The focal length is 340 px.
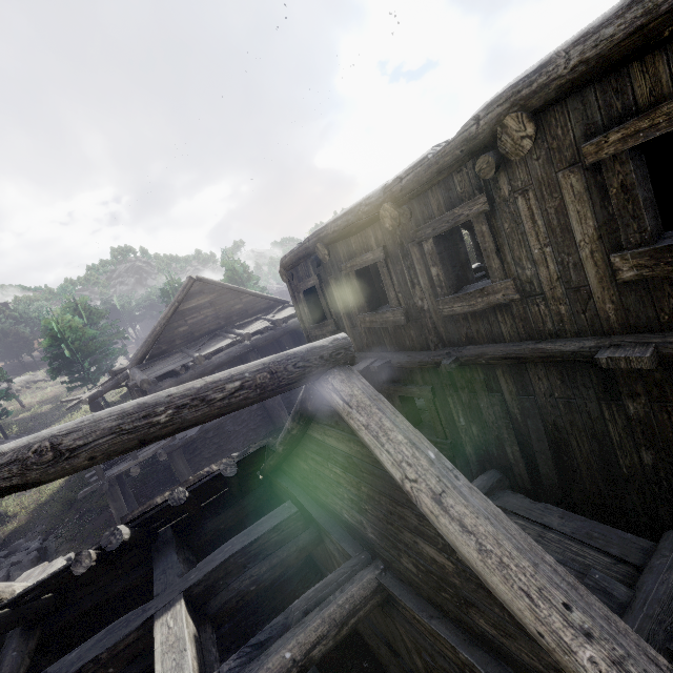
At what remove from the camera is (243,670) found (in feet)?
11.5

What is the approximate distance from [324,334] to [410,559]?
19.3 ft

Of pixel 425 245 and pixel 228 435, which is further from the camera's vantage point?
pixel 228 435

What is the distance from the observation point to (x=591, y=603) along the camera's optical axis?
209 cm

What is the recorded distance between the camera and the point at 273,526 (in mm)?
5590

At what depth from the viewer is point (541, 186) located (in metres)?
3.70

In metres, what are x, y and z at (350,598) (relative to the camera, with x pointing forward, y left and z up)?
(3.90, -0.16, -3.04)

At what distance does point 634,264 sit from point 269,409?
16230mm

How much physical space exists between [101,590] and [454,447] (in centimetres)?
728

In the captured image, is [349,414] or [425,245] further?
[425,245]

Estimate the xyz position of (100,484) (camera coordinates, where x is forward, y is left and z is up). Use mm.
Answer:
(11680, 8194, -5128)

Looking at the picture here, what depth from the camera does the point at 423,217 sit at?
509 centimetres

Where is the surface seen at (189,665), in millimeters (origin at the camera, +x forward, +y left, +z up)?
(3795, 1654, -3706)

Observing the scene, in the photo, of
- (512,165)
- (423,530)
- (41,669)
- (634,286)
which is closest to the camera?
(423,530)

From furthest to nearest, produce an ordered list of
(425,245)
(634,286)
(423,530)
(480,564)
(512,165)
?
(425,245)
(512,165)
(634,286)
(423,530)
(480,564)

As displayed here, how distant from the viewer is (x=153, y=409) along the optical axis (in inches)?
124

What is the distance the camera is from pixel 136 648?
458 cm

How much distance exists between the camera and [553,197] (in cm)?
364

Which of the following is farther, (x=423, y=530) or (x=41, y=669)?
(x=41, y=669)

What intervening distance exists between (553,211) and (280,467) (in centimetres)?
651

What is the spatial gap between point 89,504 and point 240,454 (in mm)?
15377

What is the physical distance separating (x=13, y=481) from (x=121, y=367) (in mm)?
18559

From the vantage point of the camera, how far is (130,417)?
3074mm
